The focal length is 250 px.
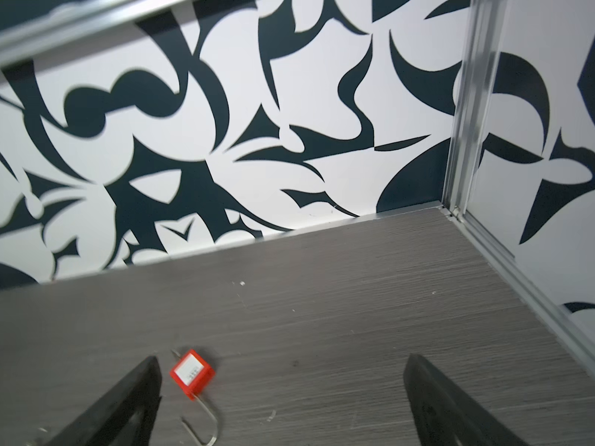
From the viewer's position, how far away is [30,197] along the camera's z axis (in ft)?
1.685

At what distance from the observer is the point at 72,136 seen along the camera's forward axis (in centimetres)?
45.6

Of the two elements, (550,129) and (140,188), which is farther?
(140,188)

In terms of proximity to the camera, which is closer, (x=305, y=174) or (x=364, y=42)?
(x=364, y=42)

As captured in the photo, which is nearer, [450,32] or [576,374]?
[576,374]

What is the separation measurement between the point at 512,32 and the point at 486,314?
0.360m

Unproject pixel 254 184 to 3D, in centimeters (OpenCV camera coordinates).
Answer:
(-9.3, -7.6, 52.6)

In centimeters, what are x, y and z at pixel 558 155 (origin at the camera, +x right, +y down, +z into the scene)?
(32.4, -7.8, 32.9)

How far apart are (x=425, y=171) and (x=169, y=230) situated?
1.890 feet

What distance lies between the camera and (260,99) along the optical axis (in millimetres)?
445

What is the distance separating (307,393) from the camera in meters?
0.296

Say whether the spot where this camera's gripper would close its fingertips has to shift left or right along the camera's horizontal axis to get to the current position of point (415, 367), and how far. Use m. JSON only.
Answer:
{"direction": "right", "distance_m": 0.047}

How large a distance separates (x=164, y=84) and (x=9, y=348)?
547mm

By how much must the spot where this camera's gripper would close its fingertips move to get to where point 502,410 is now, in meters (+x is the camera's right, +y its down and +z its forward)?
(0.207, 0.121, 0.161)

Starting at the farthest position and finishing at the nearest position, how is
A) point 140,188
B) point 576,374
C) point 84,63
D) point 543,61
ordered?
point 140,188 → point 84,63 → point 543,61 → point 576,374

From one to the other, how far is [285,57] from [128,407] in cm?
46.0

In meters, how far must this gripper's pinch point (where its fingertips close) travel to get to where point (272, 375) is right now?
0.263

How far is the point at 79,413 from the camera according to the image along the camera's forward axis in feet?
1.067

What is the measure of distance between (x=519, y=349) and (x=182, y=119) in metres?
0.581

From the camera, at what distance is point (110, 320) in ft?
1.471

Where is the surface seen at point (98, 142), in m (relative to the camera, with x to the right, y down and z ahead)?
(-0.383, -0.145, 0.465)

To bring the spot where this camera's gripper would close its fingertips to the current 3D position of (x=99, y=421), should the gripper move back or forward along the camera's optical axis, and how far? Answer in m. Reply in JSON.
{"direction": "back", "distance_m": 0.032}

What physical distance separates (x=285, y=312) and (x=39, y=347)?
1.510 ft

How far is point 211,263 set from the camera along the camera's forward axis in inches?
20.43

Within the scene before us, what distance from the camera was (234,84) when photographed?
0.429m

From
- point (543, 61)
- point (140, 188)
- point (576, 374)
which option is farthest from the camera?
point (140, 188)

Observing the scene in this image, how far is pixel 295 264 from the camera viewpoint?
1.535 ft
